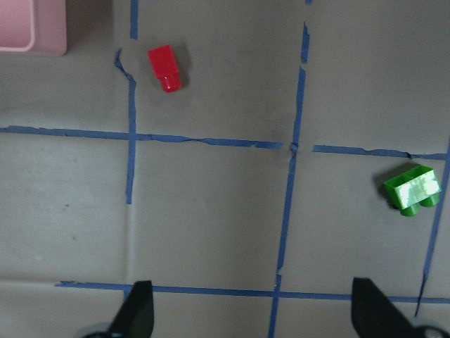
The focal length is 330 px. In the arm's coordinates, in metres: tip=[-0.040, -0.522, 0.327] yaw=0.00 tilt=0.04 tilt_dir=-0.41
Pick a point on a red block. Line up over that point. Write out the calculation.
Red block: pixel (162, 56)
Going straight down, the gripper lands at: (226, 179)
Error right in the image ≈ -0.082 m
Error up in the image ≈ 0.171 m
Image right, in the arm's axes = (cos(yaw), sin(yaw)) = (cos(0.00), sin(0.00)) = (1.000, 0.000)
Image up, in the arm's axes = (-sin(yaw), cos(yaw)) = (0.000, 1.000)
Move = error right × image right + error up × image up = -0.082 × (1.000, 0.000) + 0.171 × (0.000, 1.000) = (-0.082, 0.171) m
Goal = tip + move = (-0.040, -0.522) + (-0.082, 0.171) = (-0.122, -0.351) m
Distance to move = √((-0.082)² + 0.171²) = 0.190 m
Lined up before moving (within 0.02 m)? 0.190 ≥ 0.02, so no
